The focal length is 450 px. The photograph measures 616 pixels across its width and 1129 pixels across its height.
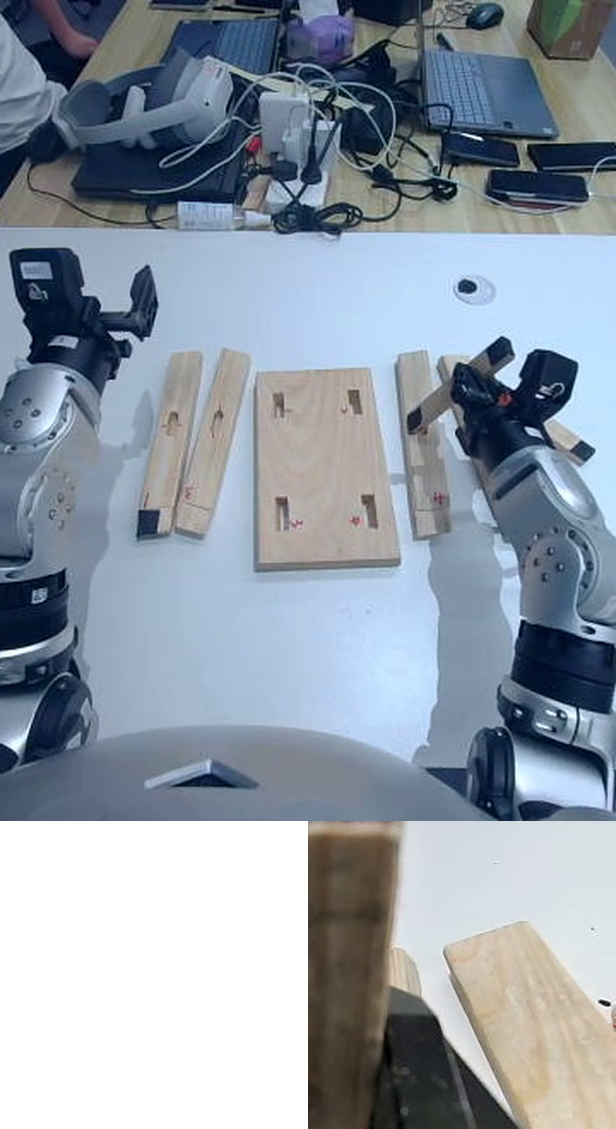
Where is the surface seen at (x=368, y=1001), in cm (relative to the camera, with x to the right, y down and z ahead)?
(-1.2, 0.4, 5.9)

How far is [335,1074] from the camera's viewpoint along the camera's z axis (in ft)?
0.21

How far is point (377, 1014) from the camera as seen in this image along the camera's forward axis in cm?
6.1

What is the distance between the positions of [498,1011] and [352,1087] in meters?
0.11

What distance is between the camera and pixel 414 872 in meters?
0.28

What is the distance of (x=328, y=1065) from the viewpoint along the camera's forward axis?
0.209 feet

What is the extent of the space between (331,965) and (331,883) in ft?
0.04

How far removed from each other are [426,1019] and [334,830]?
0.04 metres

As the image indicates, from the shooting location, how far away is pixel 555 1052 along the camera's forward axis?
0.16 meters

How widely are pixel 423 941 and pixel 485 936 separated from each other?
50 millimetres

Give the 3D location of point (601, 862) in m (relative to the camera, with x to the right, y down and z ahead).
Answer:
(0.063, -0.053, 0.239)

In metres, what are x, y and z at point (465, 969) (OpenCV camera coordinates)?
(0.001, -0.002, 0.186)

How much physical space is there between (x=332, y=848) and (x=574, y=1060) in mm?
123

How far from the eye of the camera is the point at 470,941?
0.20 metres

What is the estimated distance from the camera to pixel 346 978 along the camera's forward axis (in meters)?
0.06

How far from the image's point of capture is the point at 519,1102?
0.15m

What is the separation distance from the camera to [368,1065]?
6.6cm

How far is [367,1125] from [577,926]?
0.535ft
